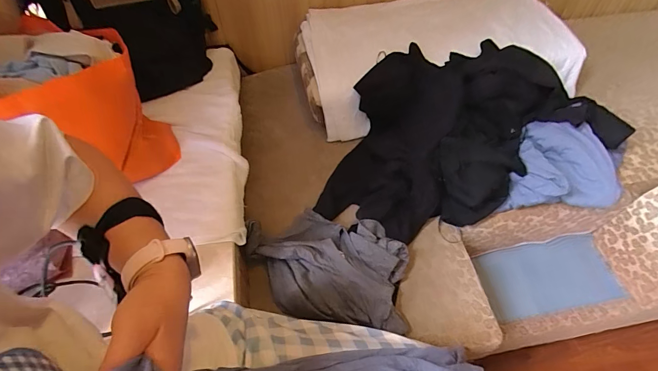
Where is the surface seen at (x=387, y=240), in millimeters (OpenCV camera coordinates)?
(105, 99, 633)

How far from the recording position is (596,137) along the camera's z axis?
74.2 cm

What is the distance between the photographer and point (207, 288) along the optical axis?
572 mm

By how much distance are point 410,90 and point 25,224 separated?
72.3 centimetres

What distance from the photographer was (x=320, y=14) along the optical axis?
1013 millimetres

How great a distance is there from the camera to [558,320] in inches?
29.06

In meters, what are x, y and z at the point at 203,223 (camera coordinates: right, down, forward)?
(-0.224, 0.067, 0.624)

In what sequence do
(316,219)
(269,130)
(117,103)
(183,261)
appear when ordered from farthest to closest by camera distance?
(269,130) → (316,219) → (117,103) → (183,261)

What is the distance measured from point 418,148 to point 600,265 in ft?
1.599

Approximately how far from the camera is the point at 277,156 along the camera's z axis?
0.872 m

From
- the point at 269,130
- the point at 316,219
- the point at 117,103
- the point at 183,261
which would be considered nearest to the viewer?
the point at 183,261

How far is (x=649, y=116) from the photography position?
0.921 meters

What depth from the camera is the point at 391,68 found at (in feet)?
2.717

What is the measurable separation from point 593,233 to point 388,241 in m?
0.586

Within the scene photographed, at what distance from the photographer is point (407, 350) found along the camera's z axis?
0.461 meters

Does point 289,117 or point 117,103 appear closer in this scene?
point 117,103

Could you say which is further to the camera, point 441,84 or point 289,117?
point 289,117

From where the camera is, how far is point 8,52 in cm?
52.6

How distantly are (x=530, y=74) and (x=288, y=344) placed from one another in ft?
2.199

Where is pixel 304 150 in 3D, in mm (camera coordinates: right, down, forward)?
(-62, -88, 872)

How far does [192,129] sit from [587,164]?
84.1 cm

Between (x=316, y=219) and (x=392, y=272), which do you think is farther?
(x=316, y=219)

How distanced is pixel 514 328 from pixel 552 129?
426 mm
